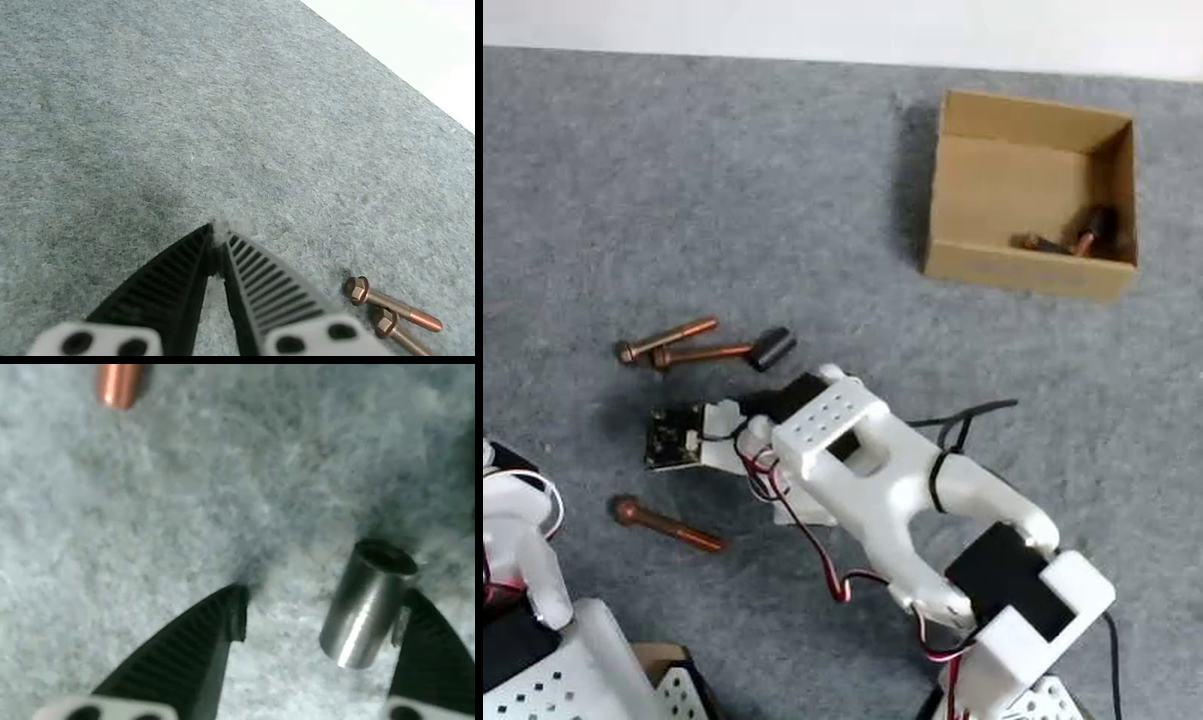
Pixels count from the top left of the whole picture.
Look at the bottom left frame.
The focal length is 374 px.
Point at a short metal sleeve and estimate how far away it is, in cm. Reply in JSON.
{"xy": [367, 602], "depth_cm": 9.7}
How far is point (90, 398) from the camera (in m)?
0.092
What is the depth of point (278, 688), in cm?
13.0
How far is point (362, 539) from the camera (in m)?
0.104
